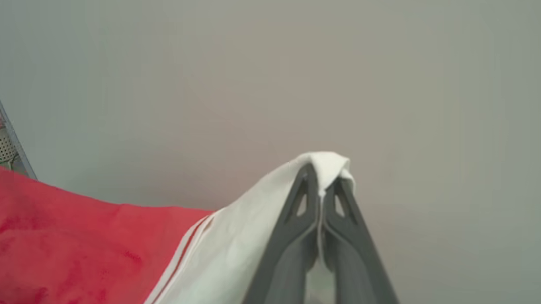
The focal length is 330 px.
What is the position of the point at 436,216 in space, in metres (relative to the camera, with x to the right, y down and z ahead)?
(0.185, 0.072, 0.347)

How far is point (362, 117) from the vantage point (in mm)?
328

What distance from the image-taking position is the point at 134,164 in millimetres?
530

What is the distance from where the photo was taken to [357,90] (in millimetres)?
317

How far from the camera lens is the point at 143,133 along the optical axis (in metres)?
0.485

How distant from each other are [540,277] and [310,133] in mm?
303

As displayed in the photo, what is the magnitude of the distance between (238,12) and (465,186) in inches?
11.53

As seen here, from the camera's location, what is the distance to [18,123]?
0.617 metres

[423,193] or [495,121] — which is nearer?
[495,121]

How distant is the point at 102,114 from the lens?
501 mm

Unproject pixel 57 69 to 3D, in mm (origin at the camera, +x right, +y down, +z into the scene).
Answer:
(-303, -118, 497)

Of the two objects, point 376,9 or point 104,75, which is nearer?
point 376,9

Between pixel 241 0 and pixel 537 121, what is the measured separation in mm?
298

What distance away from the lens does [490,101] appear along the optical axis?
26.9 centimetres

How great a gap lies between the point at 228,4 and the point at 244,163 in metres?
0.190

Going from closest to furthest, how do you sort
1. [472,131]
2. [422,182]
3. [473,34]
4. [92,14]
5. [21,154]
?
[473,34] < [472,131] < [422,182] < [92,14] < [21,154]

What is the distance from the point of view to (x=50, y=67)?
50.2 centimetres
